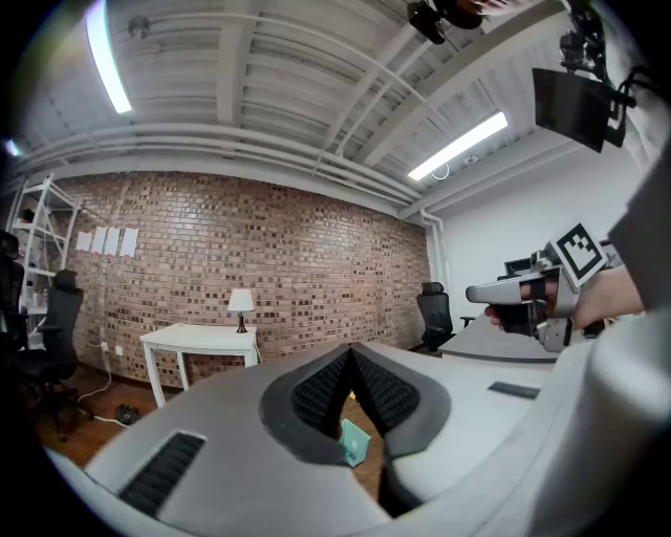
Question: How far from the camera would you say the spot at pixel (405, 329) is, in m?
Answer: 2.204 meters

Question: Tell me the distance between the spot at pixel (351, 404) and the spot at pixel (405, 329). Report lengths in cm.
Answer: 138.6 centimeters

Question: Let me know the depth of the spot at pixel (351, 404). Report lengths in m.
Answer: 1.153 meters

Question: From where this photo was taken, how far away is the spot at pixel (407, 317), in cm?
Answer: 226.0 centimeters

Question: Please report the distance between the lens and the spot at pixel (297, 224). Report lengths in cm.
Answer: 168.0 centimeters

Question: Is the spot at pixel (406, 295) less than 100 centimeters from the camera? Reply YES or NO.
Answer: NO

